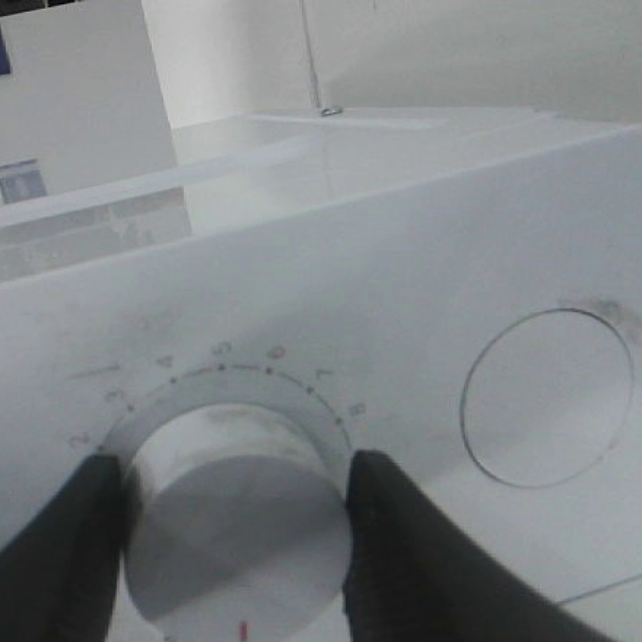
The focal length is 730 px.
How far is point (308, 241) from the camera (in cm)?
12.1
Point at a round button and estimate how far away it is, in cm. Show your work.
Pixel: (549, 399)
Endpoints: (485, 472), (608, 325)
Size in the image = √((608 − 485)² + (472 − 325)²) = 192 px
Real size ≈ 3.5 cm
Depth = focal length × real size ÷ size in the image = 730 × 3.5 ÷ 192 = 13.3 cm
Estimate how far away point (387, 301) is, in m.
0.13
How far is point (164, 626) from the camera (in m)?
0.11
